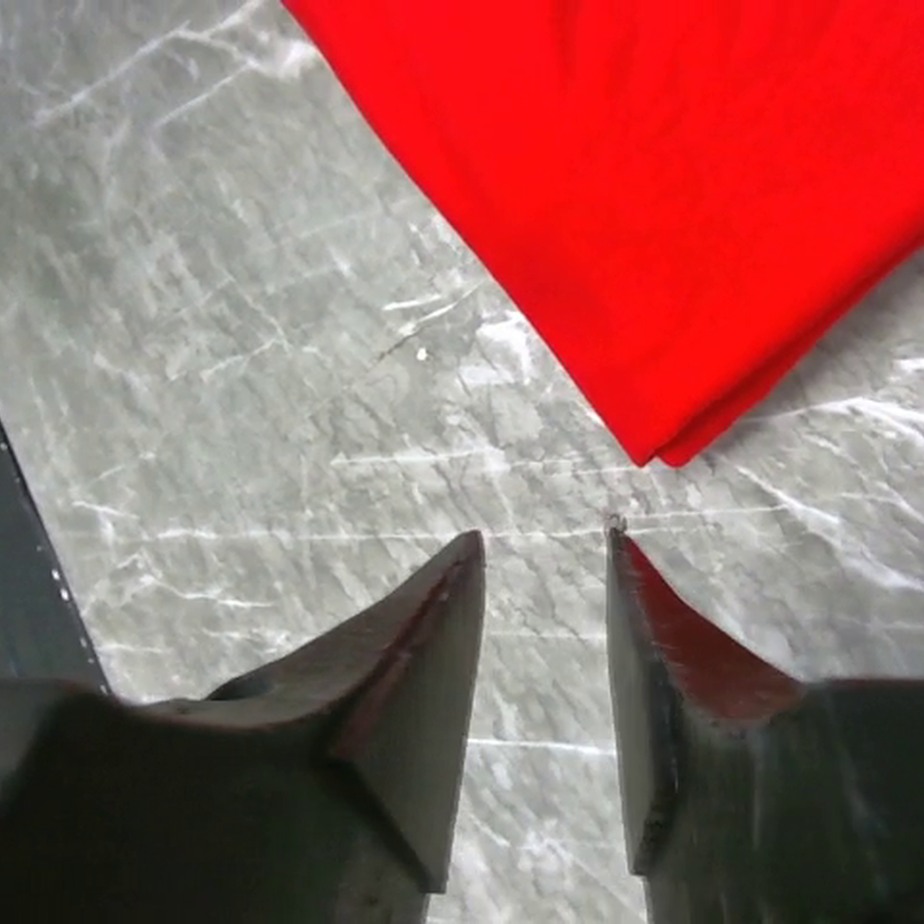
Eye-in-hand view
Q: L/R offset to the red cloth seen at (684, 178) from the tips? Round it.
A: 3 cm to the right.
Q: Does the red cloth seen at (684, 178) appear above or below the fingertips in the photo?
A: Above.
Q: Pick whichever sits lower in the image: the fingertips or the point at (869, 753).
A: The point at (869, 753).
